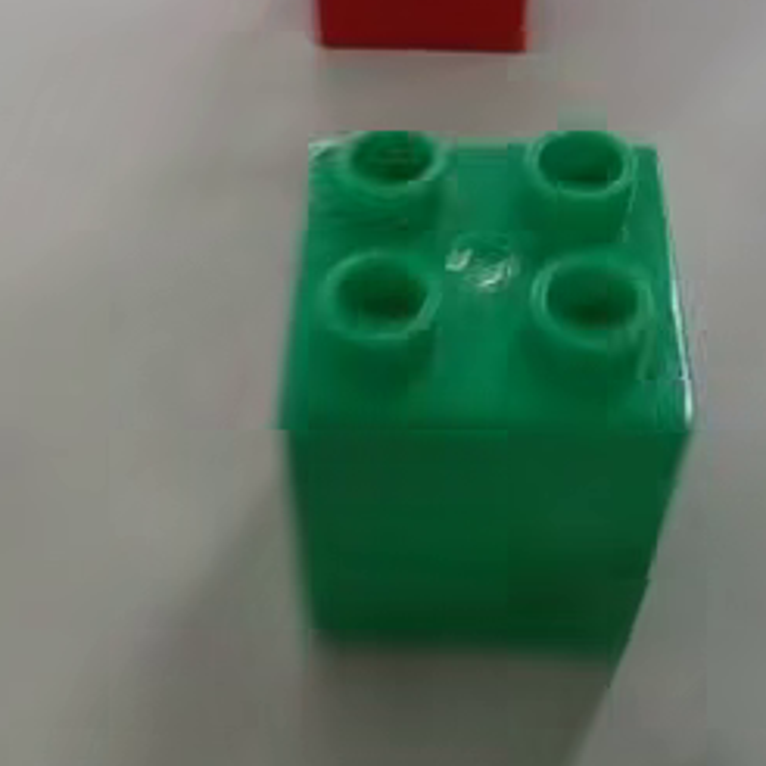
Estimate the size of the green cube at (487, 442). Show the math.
Actual span ≈ 4.7 cm
Endpoints: (487, 147), (487, 649)
Span in pixels = 649 - 147 = 502 px
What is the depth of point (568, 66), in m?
0.179
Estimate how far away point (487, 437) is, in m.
0.094
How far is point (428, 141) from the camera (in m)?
0.109
